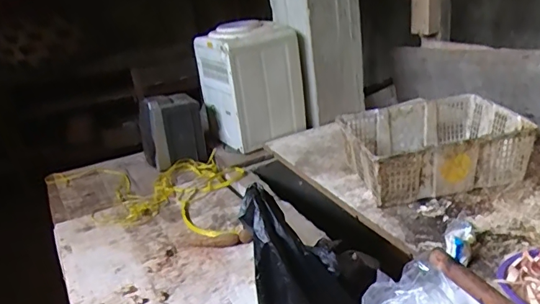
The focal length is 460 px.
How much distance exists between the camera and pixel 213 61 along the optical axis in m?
1.82

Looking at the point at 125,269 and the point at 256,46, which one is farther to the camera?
the point at 256,46

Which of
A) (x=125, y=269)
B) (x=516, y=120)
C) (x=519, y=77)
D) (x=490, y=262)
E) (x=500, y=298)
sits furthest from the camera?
(x=519, y=77)

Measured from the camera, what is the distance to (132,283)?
110.4 cm

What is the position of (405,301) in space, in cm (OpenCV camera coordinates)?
(14.9, 16.5, 50.7)

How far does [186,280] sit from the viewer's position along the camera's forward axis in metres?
1.12

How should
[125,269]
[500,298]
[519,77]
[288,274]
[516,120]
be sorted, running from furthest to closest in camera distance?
[519,77] > [516,120] > [125,269] > [288,274] > [500,298]

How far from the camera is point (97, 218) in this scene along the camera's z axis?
1447 mm

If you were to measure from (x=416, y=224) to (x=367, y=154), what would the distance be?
23.4 cm

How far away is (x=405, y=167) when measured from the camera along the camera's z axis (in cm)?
121.2

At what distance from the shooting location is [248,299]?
1031 millimetres

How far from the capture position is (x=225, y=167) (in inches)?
65.74

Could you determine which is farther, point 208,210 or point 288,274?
point 208,210

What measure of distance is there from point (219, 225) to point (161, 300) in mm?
346

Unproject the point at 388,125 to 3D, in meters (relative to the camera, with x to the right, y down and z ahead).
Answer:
(0.387, -0.086, 1.504)

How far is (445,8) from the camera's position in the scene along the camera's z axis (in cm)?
192.6

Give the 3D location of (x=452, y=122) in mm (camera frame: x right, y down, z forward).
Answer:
(607, -98, 1534)

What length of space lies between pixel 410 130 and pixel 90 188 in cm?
111.3

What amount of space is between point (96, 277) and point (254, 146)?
2.482 feet

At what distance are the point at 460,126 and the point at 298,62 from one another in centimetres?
61.7

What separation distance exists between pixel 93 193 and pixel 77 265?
0.42 meters

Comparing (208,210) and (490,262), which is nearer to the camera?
(490,262)

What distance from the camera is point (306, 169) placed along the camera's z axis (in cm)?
152.7
